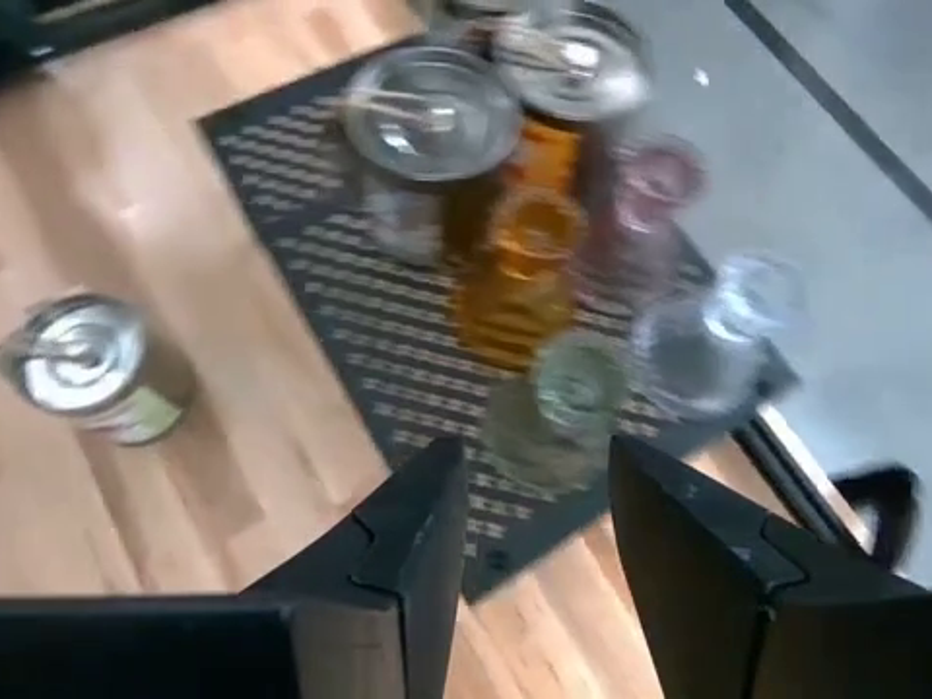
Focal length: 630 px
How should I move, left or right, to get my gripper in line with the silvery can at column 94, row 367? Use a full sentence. To reach the silvery can at column 94, row 367, the hand has to go left.
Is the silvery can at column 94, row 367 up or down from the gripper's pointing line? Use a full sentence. In the gripper frame, pointing straight at the silvery can at column 94, row 367 requires the gripper to move down.
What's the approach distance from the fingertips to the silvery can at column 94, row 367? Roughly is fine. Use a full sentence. The remaining forward travel before the fingers are even with the silvery can at column 94, row 367 is 24cm.
